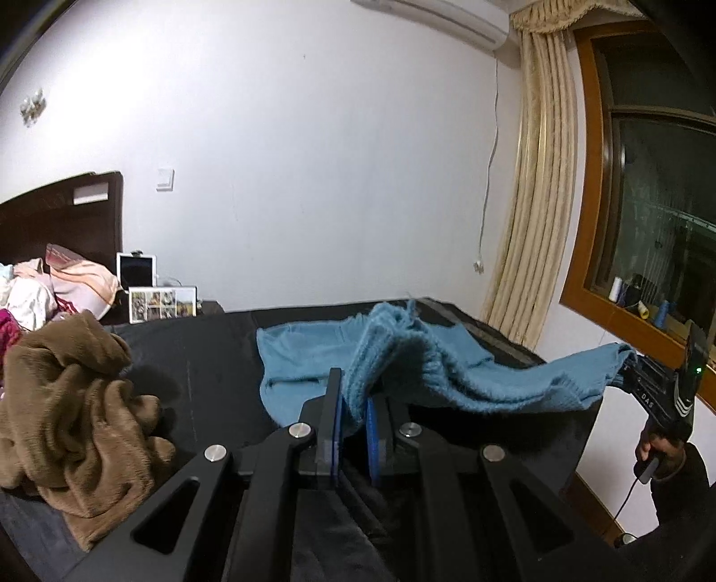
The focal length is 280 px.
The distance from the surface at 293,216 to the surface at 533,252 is 113.6 cm.
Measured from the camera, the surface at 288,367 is 45.0 cm away.
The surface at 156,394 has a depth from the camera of 33.8 cm.
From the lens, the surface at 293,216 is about 109.4 cm away.
